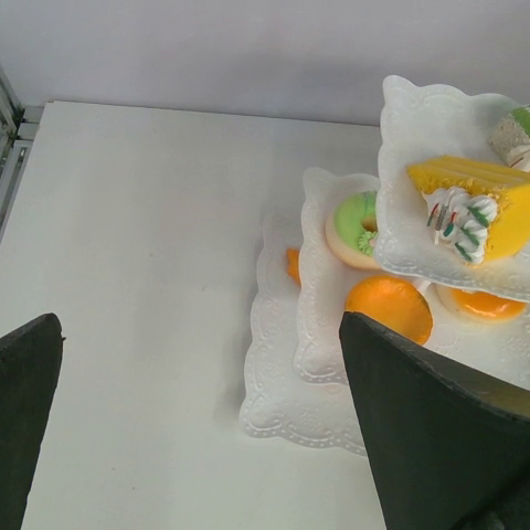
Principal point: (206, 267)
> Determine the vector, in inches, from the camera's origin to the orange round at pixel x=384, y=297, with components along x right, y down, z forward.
(5.2, 0.9, 13.7)
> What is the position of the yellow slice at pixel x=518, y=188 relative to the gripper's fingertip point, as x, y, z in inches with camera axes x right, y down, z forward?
(5.9, -2.2, 2.9)
